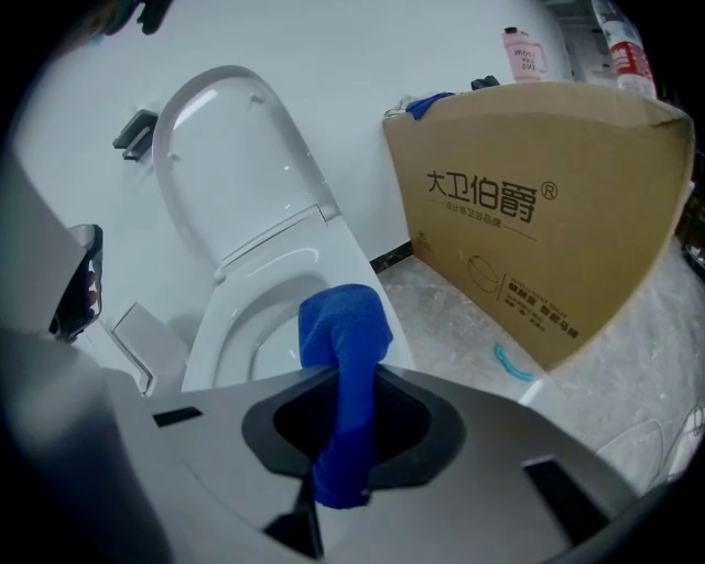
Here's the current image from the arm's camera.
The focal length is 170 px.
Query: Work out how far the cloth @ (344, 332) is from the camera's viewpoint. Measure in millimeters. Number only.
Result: 105
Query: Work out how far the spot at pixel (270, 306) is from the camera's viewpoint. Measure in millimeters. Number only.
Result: 359
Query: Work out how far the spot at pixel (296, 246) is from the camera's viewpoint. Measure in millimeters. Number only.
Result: 339
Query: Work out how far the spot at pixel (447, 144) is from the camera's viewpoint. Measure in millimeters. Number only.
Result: 311
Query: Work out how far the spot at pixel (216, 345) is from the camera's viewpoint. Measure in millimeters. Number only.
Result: 228
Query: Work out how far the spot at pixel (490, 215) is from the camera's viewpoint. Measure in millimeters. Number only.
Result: 322
